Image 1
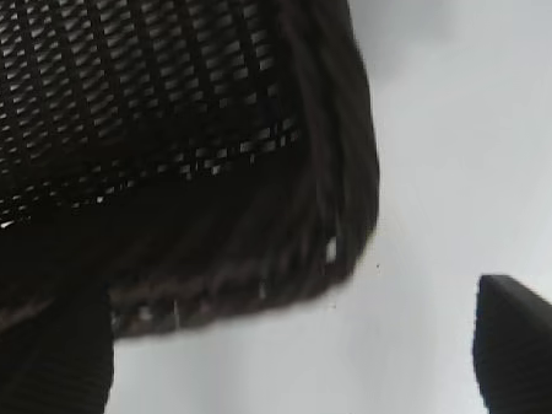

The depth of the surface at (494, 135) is 31.5 cm.
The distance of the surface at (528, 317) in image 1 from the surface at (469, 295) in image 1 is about 22.7 cm.
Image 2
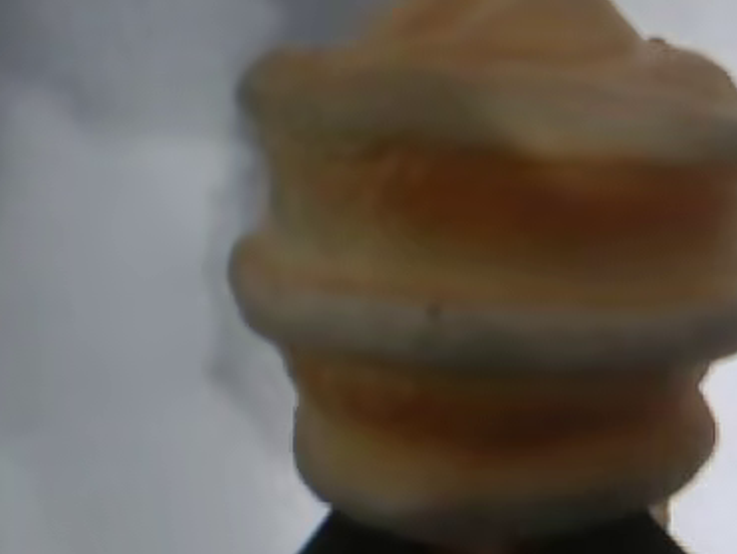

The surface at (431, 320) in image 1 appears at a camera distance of 32.5 cm.
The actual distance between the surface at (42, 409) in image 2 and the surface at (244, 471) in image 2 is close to 6.2 cm.
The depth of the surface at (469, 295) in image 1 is 32.0 cm.
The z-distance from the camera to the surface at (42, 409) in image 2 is 31.4 cm.
